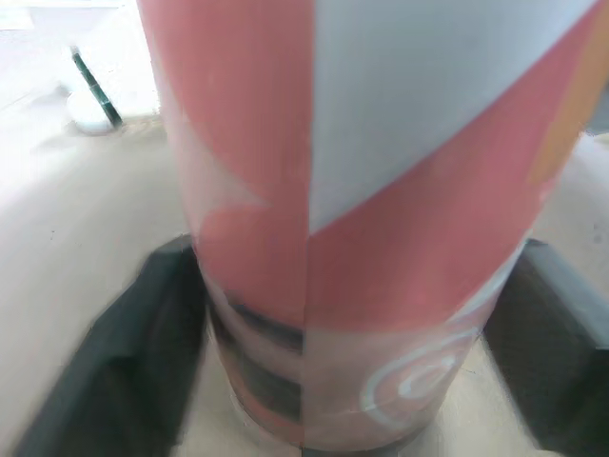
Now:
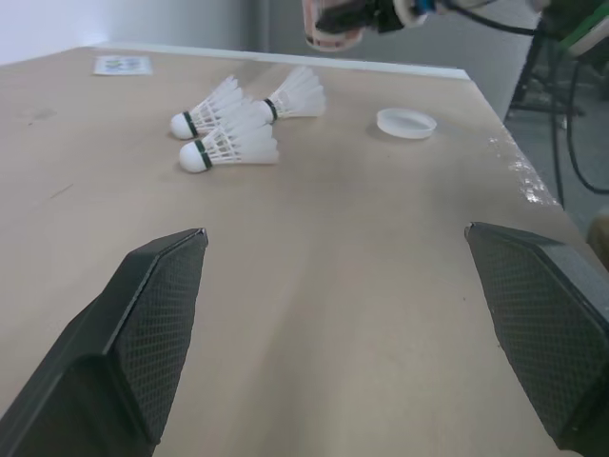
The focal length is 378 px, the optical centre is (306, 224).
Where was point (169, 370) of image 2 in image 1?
on the gripper
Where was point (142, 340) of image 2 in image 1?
on the gripper
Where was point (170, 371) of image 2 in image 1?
on the gripper
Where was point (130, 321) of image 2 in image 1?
on the gripper
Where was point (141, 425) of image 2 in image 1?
on the gripper
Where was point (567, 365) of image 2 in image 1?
on the gripper
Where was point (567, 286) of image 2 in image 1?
on the gripper
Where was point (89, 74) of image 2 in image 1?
out of view
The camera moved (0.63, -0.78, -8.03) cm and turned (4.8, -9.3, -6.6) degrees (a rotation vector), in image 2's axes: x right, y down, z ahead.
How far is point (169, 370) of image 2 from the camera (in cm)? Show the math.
In image 1: it moves with the camera, so can't triangulate
Depth by eye ~ 7.2 cm
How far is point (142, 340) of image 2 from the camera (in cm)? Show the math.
In image 1: it moves with the camera, so can't triangulate
Depth by eye ~ 6.3 cm
